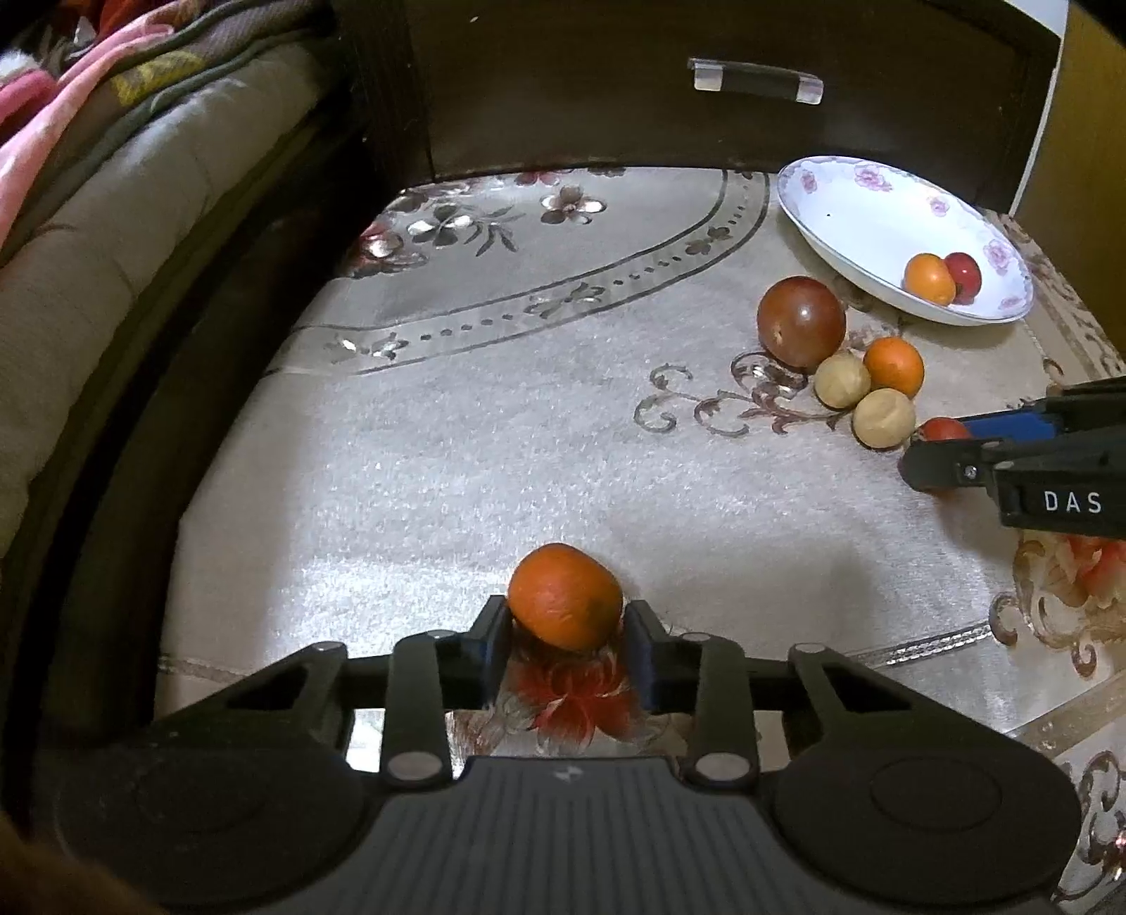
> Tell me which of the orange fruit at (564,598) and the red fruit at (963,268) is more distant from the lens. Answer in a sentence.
The red fruit is more distant.
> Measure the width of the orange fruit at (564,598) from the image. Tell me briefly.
About 3.2 cm across.
